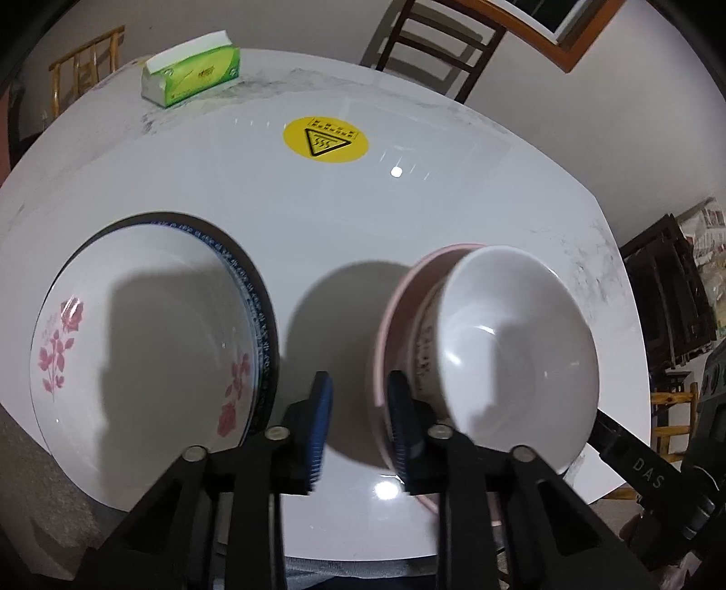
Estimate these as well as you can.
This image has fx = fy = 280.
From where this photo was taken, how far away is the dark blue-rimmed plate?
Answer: About 14.8 centimetres
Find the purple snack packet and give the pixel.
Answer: I can't tell, because I don't see any purple snack packet.
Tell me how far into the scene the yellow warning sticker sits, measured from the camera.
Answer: About 27.2 centimetres
